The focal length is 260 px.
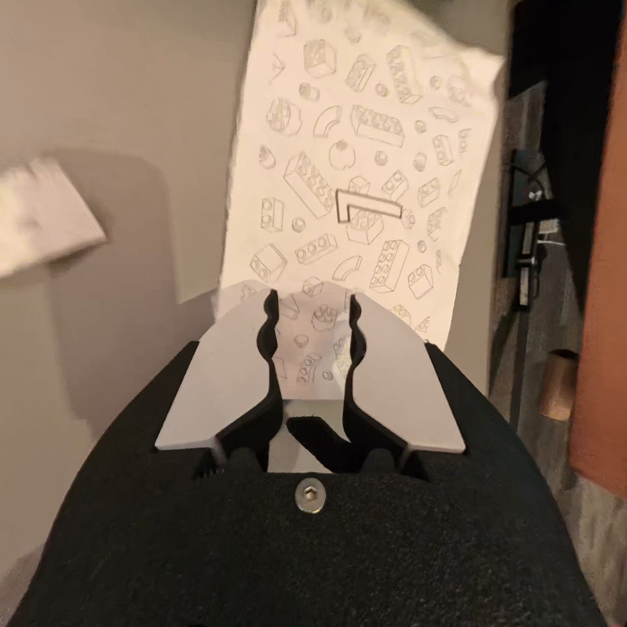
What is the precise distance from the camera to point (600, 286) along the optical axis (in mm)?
167

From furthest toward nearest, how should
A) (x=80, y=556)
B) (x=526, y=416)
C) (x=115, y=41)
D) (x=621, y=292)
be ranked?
(x=526, y=416)
(x=621, y=292)
(x=115, y=41)
(x=80, y=556)

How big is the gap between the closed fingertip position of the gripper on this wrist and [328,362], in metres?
0.044

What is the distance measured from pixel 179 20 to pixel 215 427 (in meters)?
0.174

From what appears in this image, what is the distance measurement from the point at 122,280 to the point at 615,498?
11.596 ft

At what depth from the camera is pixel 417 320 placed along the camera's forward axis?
16.5cm

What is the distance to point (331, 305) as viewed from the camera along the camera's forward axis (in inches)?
5.98

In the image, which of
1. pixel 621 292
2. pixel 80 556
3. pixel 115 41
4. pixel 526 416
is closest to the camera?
pixel 80 556

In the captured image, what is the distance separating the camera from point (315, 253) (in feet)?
0.469

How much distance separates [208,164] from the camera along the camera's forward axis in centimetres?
13.1

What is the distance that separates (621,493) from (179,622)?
0.263 meters

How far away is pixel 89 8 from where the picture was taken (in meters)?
0.108

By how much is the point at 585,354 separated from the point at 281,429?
0.209 m

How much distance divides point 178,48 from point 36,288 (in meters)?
0.125

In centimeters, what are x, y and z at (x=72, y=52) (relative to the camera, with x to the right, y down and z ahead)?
(-9.8, -10.6, 10.7)

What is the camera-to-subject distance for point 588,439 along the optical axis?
179 millimetres

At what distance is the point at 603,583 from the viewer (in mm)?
2207

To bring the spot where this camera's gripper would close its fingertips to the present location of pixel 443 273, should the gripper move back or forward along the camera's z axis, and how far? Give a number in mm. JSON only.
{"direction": "forward", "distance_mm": 20}

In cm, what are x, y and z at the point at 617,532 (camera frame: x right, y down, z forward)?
(255.2, 183.8, 221.1)

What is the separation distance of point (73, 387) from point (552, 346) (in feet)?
6.578

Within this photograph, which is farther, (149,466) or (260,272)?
(260,272)

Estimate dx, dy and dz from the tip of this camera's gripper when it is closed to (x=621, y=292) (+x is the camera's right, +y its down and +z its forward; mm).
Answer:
(186, -3, 16)

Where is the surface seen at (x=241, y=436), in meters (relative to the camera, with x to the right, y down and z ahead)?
(-0.018, 0.030, 0.065)

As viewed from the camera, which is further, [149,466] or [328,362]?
[328,362]

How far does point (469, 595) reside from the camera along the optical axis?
39 millimetres

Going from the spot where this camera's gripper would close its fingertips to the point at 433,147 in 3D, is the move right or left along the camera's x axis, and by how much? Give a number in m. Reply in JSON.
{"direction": "right", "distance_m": 0.067}

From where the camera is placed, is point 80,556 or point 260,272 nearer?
point 80,556
